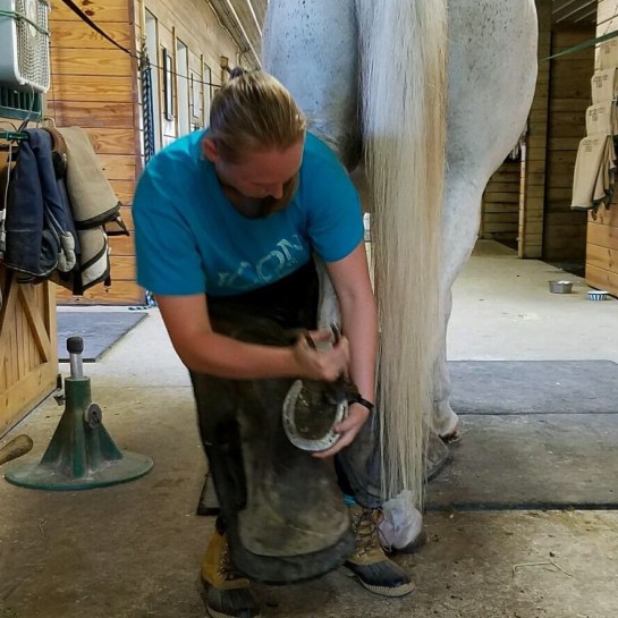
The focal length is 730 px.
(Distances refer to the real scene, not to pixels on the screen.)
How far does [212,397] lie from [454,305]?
365cm

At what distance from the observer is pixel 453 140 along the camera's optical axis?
60.7 inches

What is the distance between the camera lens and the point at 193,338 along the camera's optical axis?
1191mm

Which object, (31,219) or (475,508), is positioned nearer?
(475,508)

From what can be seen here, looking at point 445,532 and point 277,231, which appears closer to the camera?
point 277,231

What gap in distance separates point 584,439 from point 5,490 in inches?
64.5

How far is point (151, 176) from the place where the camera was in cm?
122

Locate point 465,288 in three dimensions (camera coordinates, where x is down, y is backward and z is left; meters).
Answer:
(-0.16, -5.54, -1.19)

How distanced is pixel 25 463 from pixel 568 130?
6.95 metres

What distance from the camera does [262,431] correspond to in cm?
131

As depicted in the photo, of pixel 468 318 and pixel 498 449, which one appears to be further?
pixel 468 318

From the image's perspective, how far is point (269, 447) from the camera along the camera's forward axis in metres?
1.31

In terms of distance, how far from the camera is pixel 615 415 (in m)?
2.41

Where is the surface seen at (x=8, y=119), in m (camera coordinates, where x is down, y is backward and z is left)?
(-0.61, -2.35, 0.97)

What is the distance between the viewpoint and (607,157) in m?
4.95

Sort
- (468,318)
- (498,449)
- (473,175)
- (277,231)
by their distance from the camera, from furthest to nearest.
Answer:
(468,318), (498,449), (473,175), (277,231)

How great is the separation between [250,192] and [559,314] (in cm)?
371

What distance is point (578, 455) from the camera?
208 centimetres

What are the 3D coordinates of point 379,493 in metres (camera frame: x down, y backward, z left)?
(0.37, -1.47, -0.14)

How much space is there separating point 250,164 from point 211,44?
8.82 m

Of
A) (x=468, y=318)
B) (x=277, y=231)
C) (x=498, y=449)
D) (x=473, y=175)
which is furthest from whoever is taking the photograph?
(x=468, y=318)

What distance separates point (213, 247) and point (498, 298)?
13.4 ft

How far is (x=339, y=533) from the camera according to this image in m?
1.29
